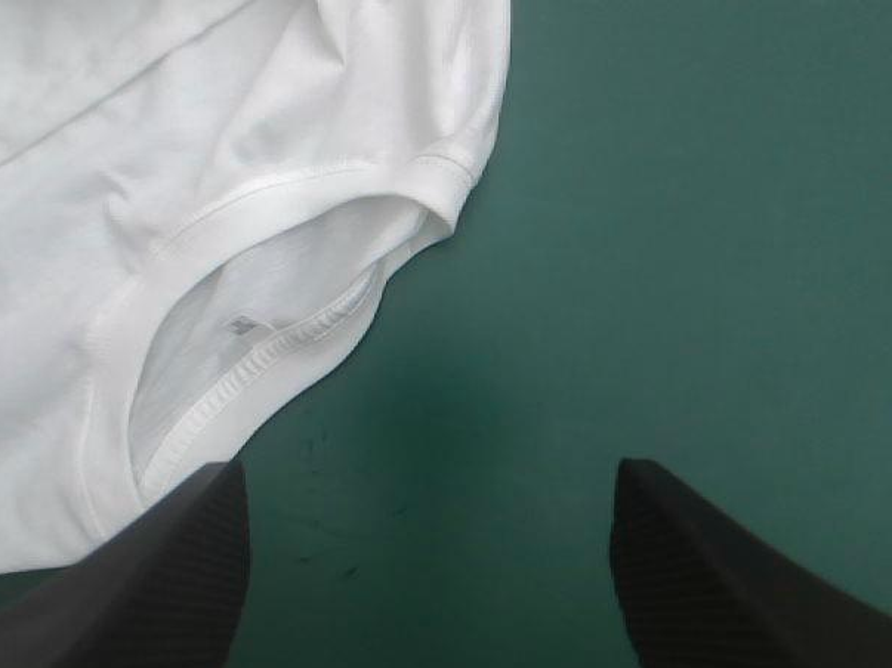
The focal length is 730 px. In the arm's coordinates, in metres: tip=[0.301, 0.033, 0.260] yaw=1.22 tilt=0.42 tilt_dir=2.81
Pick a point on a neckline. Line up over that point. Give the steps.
Neckline: at (264, 318)
Going straight down, the gripper lands at: (422, 421)
Error right in the picture ≈ -0.066 m
Error up in the picture ≈ 0.042 m
Picture right, in the arm's axes = (cos(yaw), sin(yaw)) = (cos(1.22), sin(1.22)) = (0.344, 0.939)
Picture up, in the arm's axes = (-sin(yaw), cos(yaw)) = (-0.939, 0.344)
Move = error right * picture right + error up * picture up = -0.066 * (0.344, 0.939) + 0.042 * (-0.939, 0.344) = (-0.062, -0.048) m
Target = tip + move = (0.301, 0.033) + (-0.062, -0.048) = (0.239, -0.015) m
Length of the move = sqrt((-0.062)^2 + (-0.048)^2) = 0.078 m
Lined up to begin with (within 0.02 m)? 0.078 >= 0.02, so no
